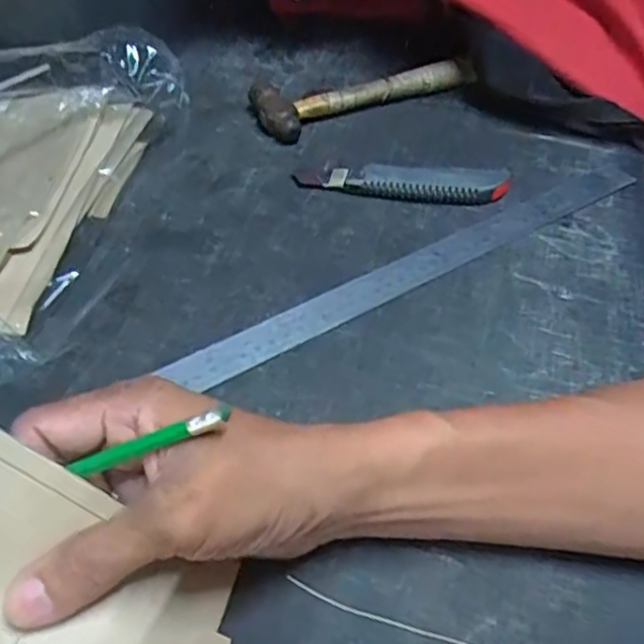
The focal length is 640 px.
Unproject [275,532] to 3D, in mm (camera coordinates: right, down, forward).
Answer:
(-18, 82, 253)

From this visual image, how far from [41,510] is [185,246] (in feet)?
0.811

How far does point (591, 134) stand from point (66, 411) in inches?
19.85

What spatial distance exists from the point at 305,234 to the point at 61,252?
16.9 cm

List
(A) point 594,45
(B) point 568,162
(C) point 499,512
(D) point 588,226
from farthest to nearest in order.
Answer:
1. (A) point 594,45
2. (B) point 568,162
3. (D) point 588,226
4. (C) point 499,512

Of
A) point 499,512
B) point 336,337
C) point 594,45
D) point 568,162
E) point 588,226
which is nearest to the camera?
point 499,512

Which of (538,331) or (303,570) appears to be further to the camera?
(538,331)

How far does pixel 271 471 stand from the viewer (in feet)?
0.836

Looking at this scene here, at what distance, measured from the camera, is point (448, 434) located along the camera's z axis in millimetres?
278

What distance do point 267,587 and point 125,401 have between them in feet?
0.350

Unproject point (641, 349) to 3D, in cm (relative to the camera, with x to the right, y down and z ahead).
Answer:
(20.2, 1.7, 40.0)

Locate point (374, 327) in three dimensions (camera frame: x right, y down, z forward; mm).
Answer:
(33, 3, 404)

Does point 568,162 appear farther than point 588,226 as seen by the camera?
Yes

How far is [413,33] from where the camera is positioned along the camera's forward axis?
676 mm

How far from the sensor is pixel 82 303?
424 millimetres

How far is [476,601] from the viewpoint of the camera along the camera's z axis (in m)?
0.293

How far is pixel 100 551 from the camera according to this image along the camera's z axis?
240 mm

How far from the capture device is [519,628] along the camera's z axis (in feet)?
0.932

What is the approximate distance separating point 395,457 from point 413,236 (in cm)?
23.3

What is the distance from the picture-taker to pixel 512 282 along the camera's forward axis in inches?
17.20

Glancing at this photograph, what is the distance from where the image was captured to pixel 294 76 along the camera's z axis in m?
0.644

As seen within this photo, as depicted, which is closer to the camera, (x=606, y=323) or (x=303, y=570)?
(x=303, y=570)

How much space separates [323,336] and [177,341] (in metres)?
0.090
